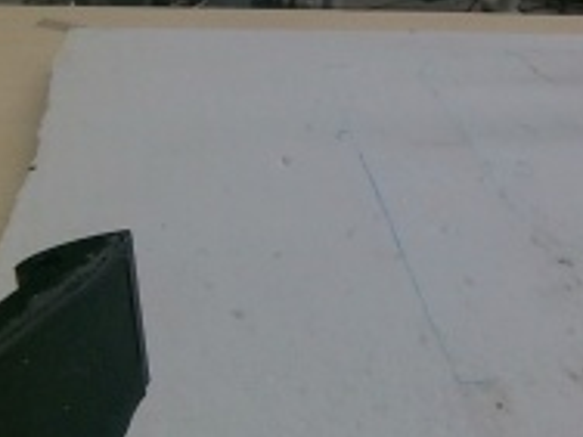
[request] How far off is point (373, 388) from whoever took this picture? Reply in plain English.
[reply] From the viewpoint of this photo, point (373, 388) is 19.6 cm away.
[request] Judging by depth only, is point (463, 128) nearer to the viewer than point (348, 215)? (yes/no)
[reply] no
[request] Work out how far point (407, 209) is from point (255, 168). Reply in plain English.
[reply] Point (407, 209) and point (255, 168) sit about 6.5 cm from each other.
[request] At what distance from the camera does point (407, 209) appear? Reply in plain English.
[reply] The depth of point (407, 209) is 26.4 cm.
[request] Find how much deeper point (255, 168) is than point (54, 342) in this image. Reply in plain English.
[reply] With point (54, 342) set to zero depth, point (255, 168) sits at 21.4 cm.
